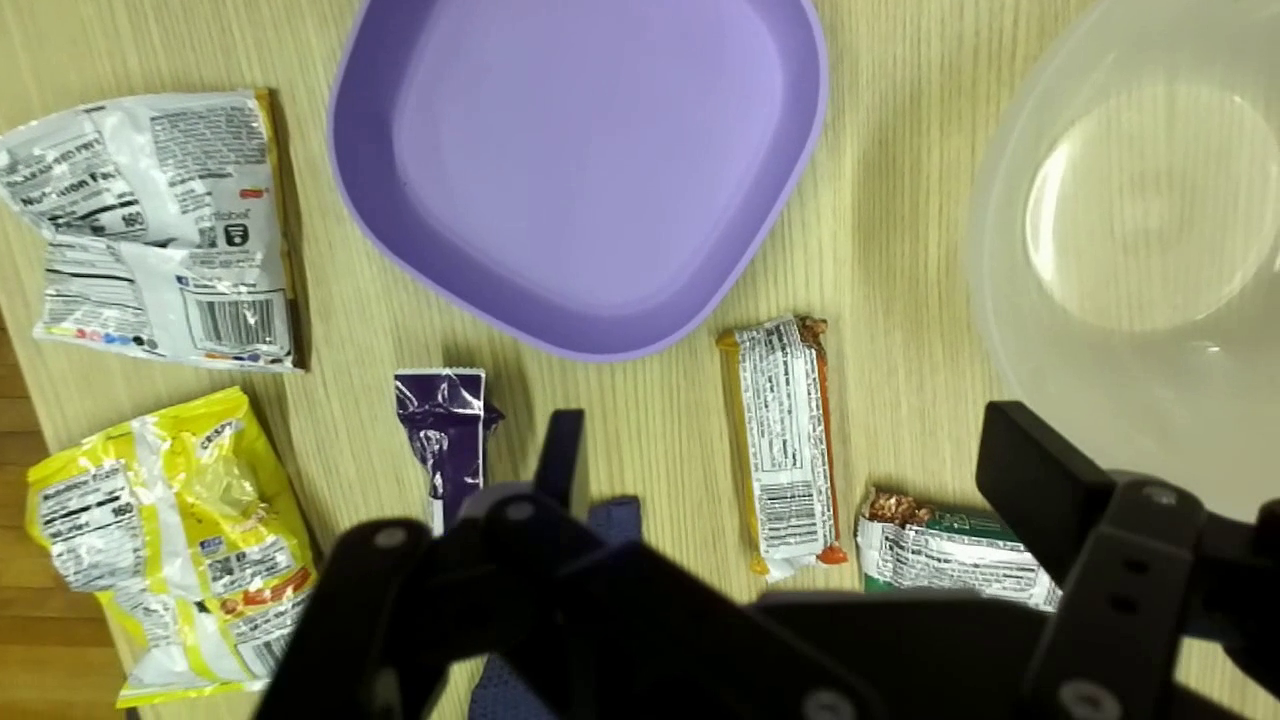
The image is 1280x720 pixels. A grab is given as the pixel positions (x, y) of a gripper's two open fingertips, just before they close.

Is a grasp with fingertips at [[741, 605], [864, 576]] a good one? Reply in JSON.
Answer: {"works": false, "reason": "misses"}

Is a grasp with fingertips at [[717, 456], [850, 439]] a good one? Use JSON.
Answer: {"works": true}

